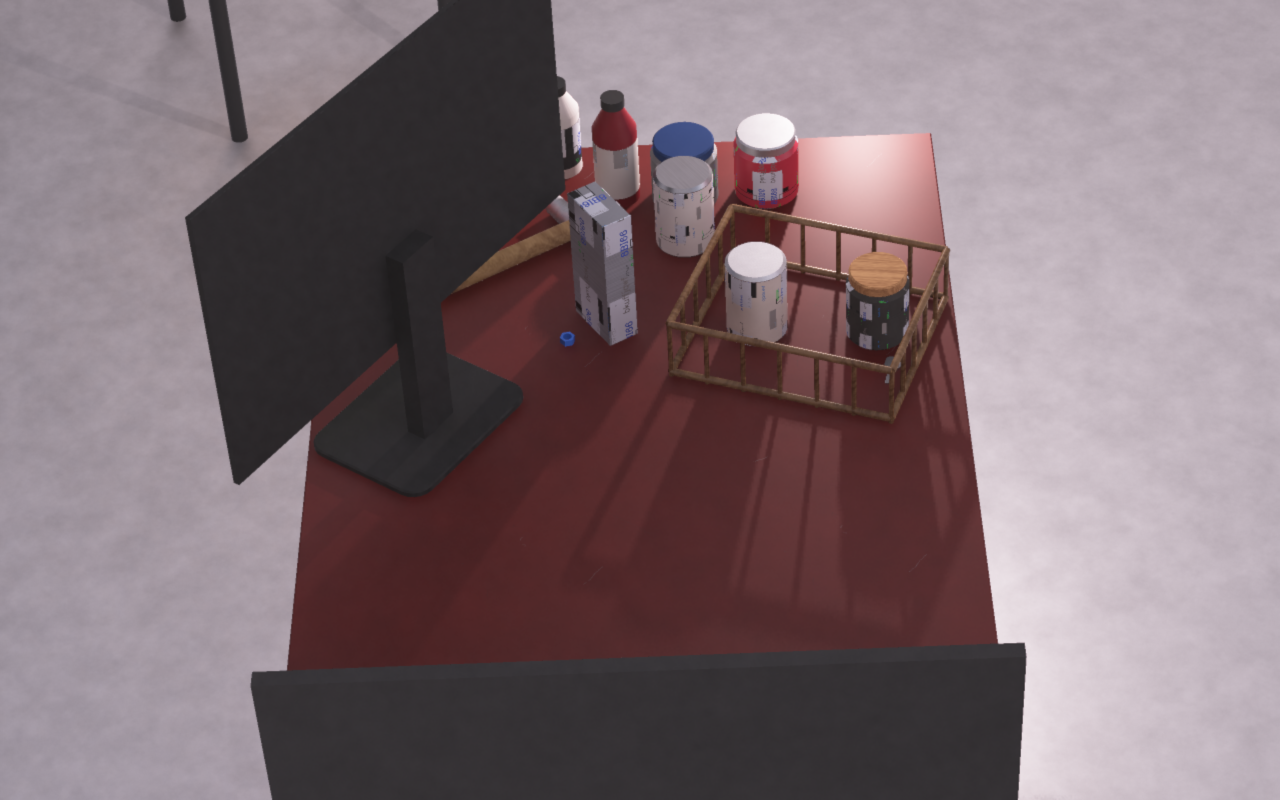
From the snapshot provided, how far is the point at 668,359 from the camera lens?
370.1cm

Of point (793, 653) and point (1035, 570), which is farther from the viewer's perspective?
point (1035, 570)

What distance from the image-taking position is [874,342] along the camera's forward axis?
3720mm

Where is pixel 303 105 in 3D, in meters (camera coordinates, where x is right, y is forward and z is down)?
(-0.569, 5.235, -0.498)

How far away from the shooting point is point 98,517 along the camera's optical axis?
4.521 metres

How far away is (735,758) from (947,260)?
30.46 inches

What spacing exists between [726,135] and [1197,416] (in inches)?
38.89

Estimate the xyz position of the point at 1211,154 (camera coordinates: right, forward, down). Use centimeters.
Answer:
(92.8, 503.1, -39.9)

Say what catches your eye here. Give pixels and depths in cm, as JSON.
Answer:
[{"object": "jar", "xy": [877, 301], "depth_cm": 367.7}, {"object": "box", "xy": [602, 263], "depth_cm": 368.0}]

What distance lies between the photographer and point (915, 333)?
12.005 feet

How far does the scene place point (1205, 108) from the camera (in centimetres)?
512.2

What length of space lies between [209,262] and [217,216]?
0.167 ft

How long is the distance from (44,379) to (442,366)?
132.6 centimetres

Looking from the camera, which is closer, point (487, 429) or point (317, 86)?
point (487, 429)

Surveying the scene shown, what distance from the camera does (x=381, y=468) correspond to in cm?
360.7

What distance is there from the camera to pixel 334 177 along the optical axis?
131.11 inches

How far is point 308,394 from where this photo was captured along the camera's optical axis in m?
3.445
